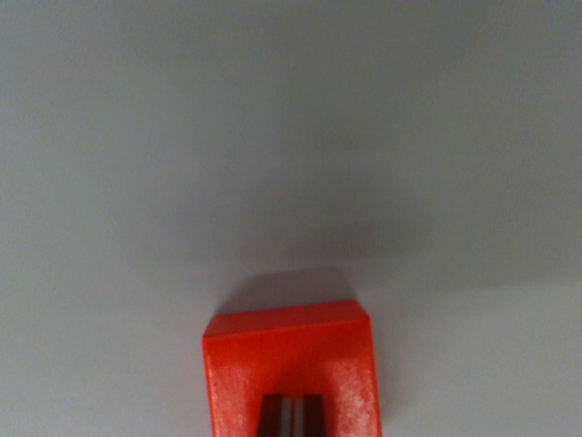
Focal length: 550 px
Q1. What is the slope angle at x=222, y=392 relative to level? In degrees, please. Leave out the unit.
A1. 5

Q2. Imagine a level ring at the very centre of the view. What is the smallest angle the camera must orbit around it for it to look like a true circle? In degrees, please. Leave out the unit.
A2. 5

